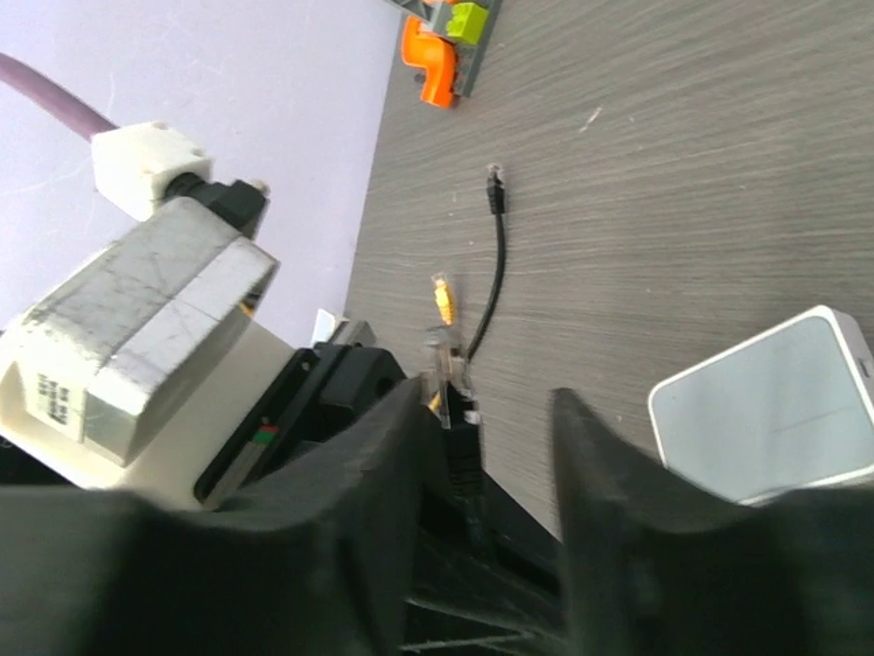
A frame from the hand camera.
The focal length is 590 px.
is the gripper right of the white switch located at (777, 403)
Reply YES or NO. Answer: NO
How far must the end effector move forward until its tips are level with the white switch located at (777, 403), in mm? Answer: 54 millimeters or so.
